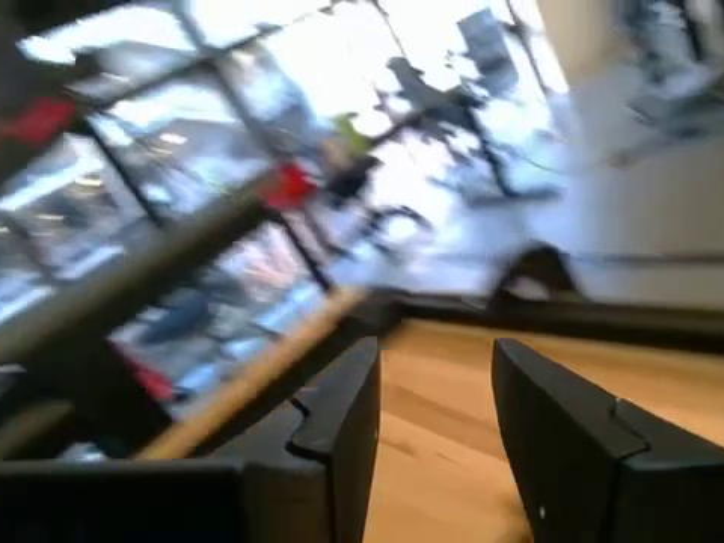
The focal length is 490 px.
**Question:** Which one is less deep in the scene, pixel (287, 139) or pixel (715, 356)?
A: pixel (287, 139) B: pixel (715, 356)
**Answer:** B

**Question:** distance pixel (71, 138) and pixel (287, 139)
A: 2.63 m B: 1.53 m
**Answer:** A

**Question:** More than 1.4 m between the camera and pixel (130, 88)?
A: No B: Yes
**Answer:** B

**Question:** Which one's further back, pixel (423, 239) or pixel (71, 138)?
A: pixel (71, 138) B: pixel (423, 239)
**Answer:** B

